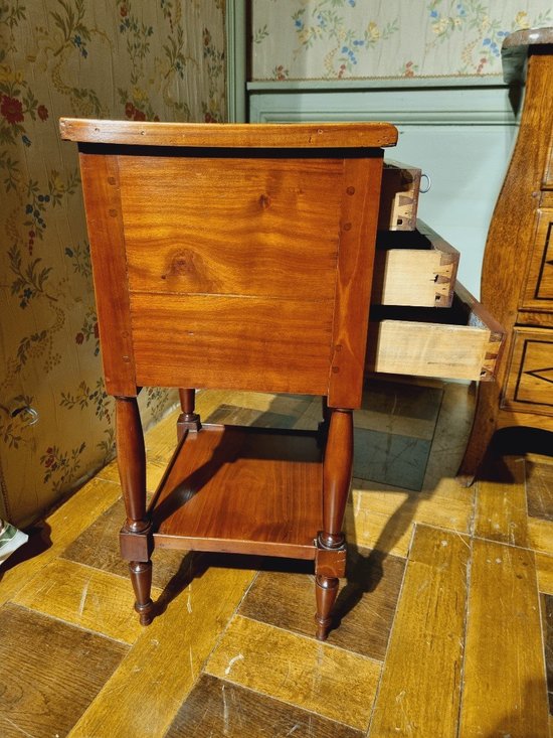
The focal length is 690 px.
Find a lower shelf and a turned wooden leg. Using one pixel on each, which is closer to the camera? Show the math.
Lower shelf: at (242, 493), depth ≈ 114.4 cm
Turned wooden leg: at (333, 518), depth ≈ 98.7 cm
Comparison: 98.7 < 114.4
Answer: turned wooden leg
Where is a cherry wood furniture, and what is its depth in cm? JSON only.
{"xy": [233, 320], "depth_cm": 89.4}
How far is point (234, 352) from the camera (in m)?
0.91
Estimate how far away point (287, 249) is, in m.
0.86
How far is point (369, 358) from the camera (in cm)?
93.6
